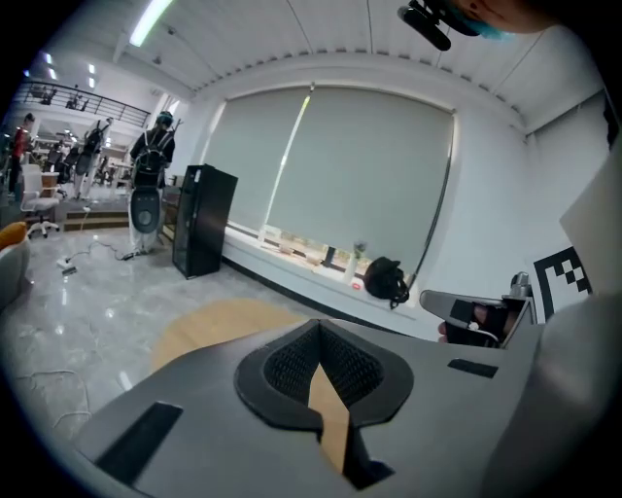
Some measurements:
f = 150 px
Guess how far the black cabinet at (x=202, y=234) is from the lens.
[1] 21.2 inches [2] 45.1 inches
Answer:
[2] 45.1 inches
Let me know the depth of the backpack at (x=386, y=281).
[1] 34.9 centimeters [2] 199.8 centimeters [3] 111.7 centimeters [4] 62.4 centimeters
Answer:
[3] 111.7 centimeters
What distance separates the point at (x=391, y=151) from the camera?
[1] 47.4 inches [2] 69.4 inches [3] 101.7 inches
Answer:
[1] 47.4 inches
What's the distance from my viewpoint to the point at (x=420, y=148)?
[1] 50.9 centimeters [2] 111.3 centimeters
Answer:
[2] 111.3 centimeters
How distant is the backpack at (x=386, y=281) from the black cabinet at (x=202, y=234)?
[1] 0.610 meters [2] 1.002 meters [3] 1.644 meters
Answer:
[3] 1.644 meters
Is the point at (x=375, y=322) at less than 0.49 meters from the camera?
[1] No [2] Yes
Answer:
[1] No
